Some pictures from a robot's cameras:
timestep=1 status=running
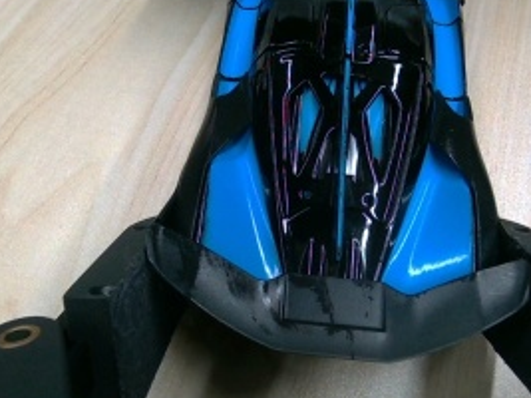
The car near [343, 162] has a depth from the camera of 7.5 cm.
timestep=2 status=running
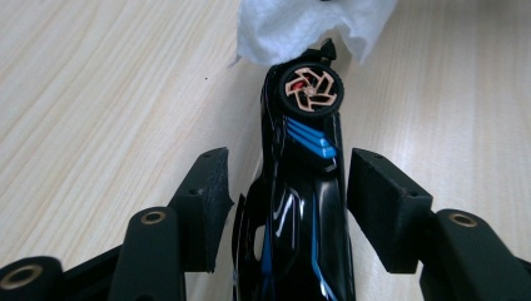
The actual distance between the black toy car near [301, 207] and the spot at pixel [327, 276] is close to 1.7 cm.
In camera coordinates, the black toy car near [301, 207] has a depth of 6.9 cm.
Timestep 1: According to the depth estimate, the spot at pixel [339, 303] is 6.3 cm from the camera.
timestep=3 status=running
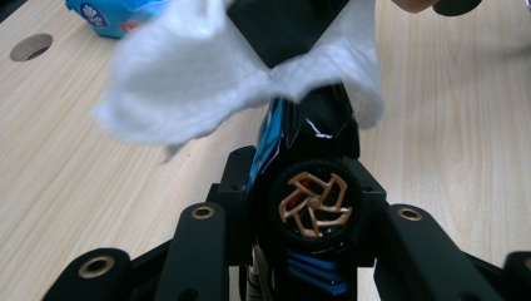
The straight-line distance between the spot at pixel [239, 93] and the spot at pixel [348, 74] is 3.3 cm.
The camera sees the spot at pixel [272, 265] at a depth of 7.6 cm.
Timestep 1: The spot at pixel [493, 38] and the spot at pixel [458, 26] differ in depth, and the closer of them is the spot at pixel [458, 26].
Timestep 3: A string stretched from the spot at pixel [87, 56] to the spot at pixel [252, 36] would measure 30.1 cm.
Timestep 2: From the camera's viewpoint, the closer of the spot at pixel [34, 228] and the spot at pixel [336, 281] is the spot at pixel [336, 281].
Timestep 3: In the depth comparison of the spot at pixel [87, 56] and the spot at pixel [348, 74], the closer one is the spot at pixel [348, 74].
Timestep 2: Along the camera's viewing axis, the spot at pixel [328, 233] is 6.7 cm out.
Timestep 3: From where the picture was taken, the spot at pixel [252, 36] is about 7.6 cm away.
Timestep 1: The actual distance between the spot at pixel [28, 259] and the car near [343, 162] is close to 8.6 cm.
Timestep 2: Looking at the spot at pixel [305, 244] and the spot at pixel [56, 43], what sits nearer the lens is the spot at pixel [305, 244].
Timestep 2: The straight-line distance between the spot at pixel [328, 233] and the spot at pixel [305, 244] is 0.7 cm.
